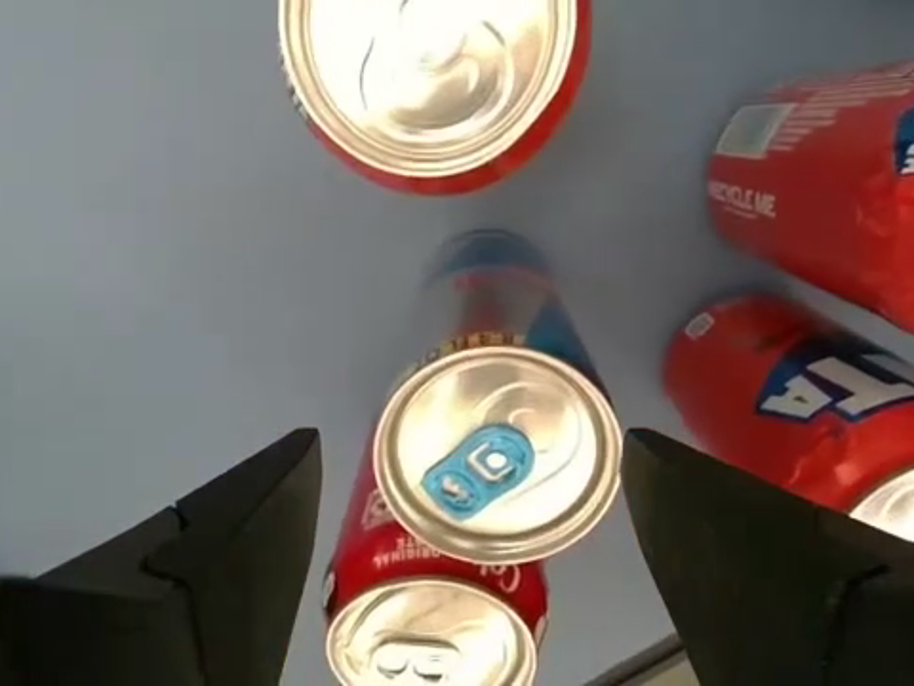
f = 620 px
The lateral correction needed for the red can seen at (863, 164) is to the right.
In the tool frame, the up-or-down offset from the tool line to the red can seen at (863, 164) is 47 mm up.
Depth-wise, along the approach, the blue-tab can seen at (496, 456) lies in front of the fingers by 18 mm.
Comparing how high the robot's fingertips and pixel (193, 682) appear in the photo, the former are higher.
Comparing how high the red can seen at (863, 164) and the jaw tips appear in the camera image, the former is higher.
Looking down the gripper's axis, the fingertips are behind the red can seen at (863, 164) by 54 mm.
